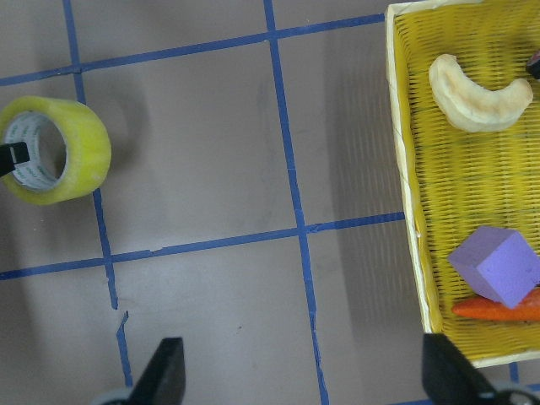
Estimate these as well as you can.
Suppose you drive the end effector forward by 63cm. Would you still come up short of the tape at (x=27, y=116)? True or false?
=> false
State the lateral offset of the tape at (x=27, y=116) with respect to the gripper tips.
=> left: 27.8cm
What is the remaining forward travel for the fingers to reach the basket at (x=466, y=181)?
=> approx. 31.3cm
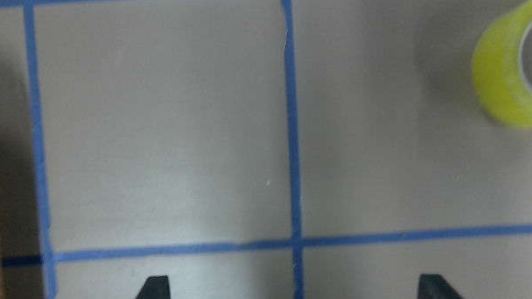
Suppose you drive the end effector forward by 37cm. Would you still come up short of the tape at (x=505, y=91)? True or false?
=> false
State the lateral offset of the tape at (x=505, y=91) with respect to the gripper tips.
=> right: 18.7cm
